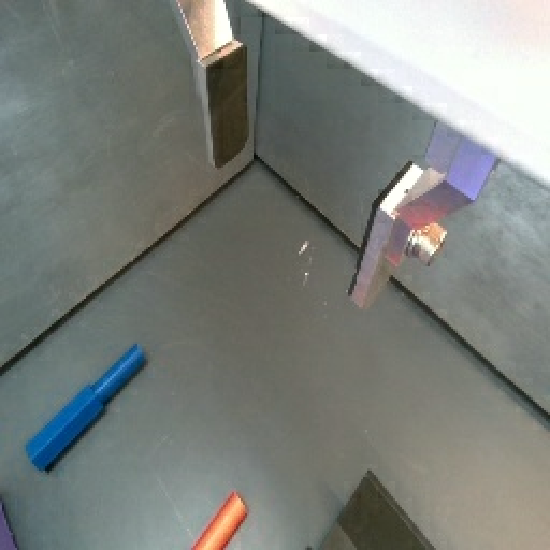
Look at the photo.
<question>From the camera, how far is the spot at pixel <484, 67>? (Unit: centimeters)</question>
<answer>6.0 cm</answer>
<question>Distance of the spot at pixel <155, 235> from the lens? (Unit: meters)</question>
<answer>0.371 m</answer>
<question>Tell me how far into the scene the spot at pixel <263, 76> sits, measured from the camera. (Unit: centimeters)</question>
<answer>43.2 cm</answer>
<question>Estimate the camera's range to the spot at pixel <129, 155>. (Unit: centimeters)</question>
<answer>35.1 cm</answer>
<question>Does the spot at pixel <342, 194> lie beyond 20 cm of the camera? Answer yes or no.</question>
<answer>yes</answer>
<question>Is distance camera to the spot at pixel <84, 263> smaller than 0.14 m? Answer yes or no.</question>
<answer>no</answer>
